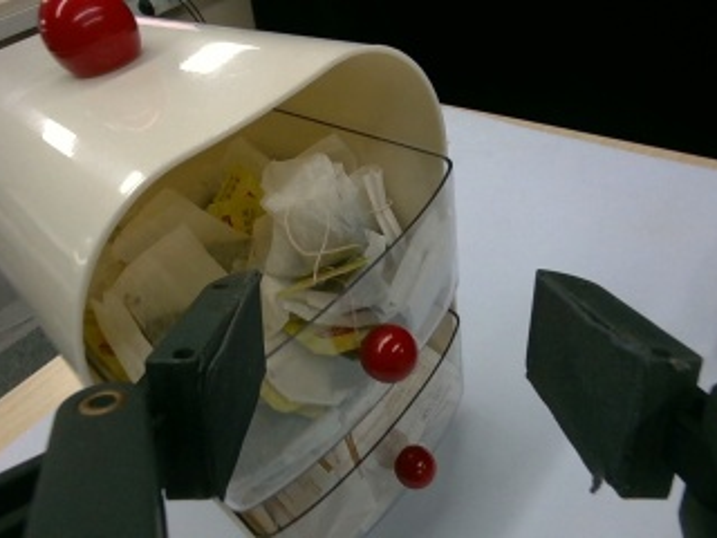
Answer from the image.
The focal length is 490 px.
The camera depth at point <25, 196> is 4.5 inches.
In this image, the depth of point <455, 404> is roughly 10.0 inches.
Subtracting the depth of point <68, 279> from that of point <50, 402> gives 10.1 inches.
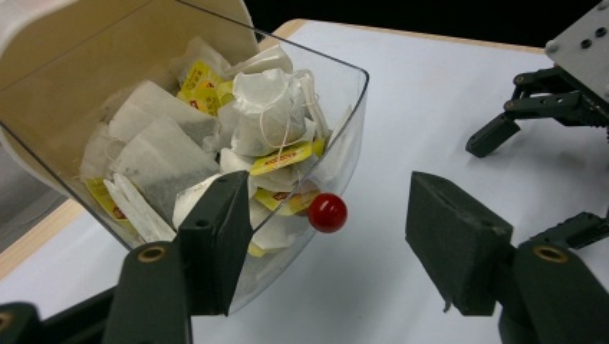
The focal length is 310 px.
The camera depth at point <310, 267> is 9.9 inches.
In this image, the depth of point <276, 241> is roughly 5.0 inches.
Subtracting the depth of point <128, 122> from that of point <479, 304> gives -3.7 inches.
